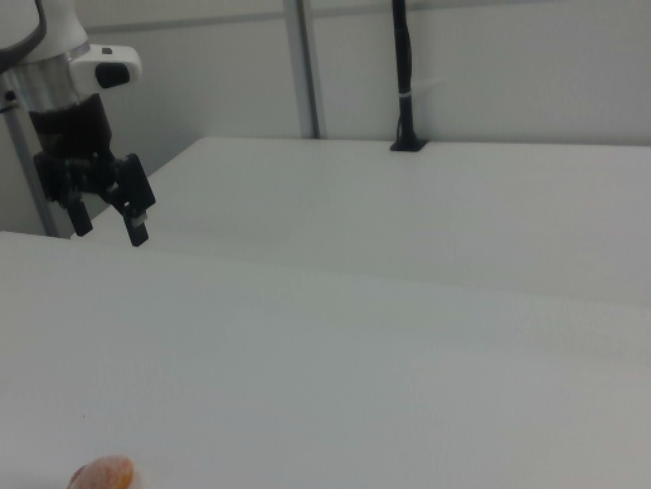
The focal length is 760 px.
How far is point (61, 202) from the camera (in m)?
0.88
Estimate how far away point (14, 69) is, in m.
0.74
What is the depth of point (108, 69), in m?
0.75
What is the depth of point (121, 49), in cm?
77.9
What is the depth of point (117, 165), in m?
0.78
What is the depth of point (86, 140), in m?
0.78
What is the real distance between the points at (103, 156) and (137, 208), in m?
0.06
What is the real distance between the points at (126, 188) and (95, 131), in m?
0.07
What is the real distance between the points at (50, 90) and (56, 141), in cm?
5.6
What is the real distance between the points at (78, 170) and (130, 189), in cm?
7.4
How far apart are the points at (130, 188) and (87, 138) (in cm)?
6.6
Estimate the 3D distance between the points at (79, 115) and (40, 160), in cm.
10.9
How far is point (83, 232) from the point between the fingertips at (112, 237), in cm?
4.4
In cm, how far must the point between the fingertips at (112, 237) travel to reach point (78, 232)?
4.5
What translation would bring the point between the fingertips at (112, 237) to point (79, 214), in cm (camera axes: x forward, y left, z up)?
1.1, 4.0, 2.7
